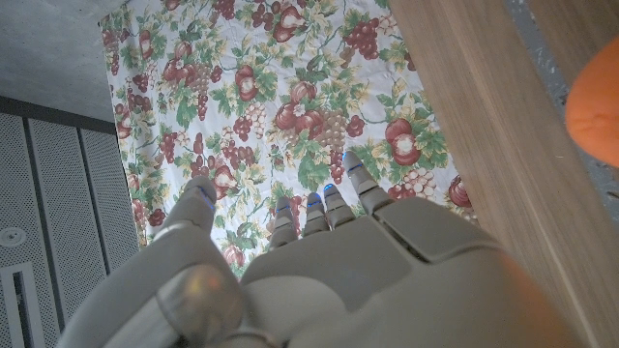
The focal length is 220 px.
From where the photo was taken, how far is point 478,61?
0.905 ft

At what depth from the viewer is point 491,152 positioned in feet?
1.019

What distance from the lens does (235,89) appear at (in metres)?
0.592

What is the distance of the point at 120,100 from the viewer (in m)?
0.714

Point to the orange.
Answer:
(598,101)

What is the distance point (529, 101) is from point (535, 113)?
1.3cm

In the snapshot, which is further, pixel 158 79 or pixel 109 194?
pixel 109 194

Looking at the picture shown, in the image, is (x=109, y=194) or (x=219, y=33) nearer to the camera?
(x=219, y=33)

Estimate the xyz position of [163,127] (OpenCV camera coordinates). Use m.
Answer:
(-0.425, -0.144, 0.654)

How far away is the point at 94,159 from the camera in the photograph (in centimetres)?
122.1

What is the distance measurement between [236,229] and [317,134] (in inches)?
11.79

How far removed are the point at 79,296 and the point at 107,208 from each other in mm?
405

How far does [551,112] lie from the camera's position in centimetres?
20.6

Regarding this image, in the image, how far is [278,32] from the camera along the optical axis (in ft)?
1.869

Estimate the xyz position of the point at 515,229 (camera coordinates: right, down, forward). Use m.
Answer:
(0.310, 0.069, 0.320)

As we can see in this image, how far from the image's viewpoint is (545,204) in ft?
0.818

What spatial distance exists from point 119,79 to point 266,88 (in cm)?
54.8

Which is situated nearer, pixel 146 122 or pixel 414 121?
pixel 414 121
